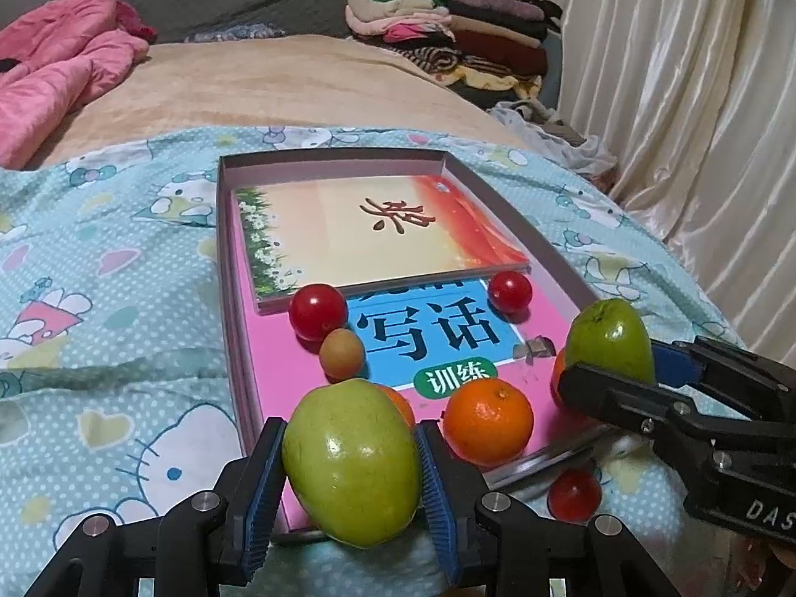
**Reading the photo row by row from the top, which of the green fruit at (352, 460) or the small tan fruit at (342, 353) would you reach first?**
The small tan fruit.

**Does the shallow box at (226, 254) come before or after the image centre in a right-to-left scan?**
After.

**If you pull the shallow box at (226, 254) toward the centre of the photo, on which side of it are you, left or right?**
Right.

